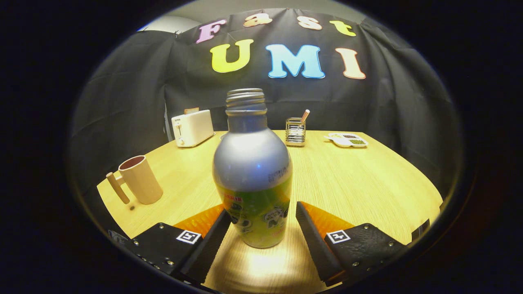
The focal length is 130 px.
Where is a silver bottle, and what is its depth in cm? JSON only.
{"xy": [253, 163], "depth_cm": 8.0}
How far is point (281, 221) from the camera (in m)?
0.112
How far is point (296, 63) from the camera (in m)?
0.594
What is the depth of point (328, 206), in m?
0.193
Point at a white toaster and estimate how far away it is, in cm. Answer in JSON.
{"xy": [192, 127], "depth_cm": 52.5}
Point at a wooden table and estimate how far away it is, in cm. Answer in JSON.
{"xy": [360, 183], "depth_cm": 22.9}
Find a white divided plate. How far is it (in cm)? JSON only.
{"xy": [347, 139], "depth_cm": 46.2}
